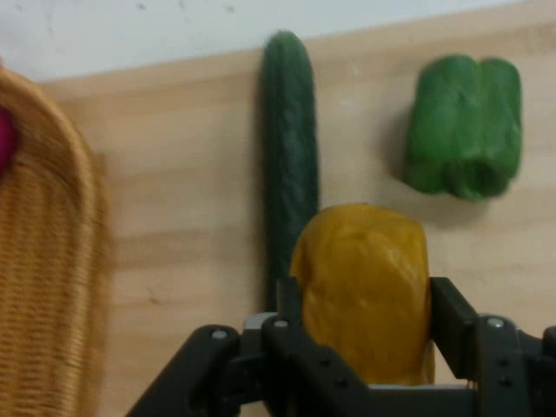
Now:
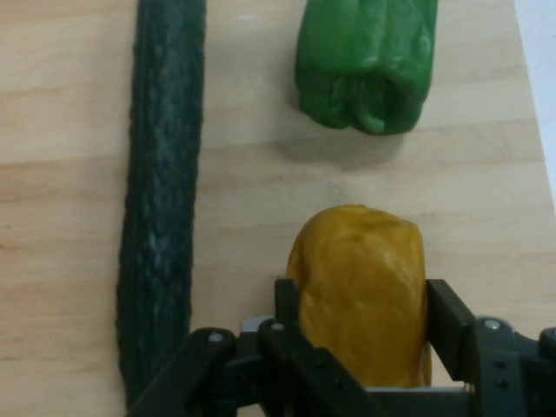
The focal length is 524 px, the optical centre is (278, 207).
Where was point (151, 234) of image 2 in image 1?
hidden
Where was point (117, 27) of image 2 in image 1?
[235, 114]
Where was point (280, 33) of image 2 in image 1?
[375, 113]
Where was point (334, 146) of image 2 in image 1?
[431, 209]
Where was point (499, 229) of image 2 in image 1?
out of view
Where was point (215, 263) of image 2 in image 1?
hidden
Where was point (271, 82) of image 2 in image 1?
[371, 156]
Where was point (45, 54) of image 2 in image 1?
[177, 139]
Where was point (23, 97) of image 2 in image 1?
[162, 177]
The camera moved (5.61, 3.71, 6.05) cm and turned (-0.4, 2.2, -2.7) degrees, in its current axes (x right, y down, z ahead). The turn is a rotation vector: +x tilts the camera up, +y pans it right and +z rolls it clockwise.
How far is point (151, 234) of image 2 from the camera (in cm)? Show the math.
Match in image 1: hidden, so can't triangulate
Depth by eye: about 25.1 cm
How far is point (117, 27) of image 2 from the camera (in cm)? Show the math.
Match in image 1: (235, 114)
Lens distortion: small
With the camera's turn undone = (235, 114) rotated by (0.4, -2.2, 2.7) degrees = (219, 107)
Shift in x = 219 - 117 = 102 px
Pixels from centre = 219 - 278 = -59 px
Depth = (focal length * move right - pixels from centre * move ahead) / shift = (524 * 5.61 - (-59) * 6.05) / 102 = (2939.64 - (-356.95)) / 102 = 3296.59 / 102 = 32.3 cm
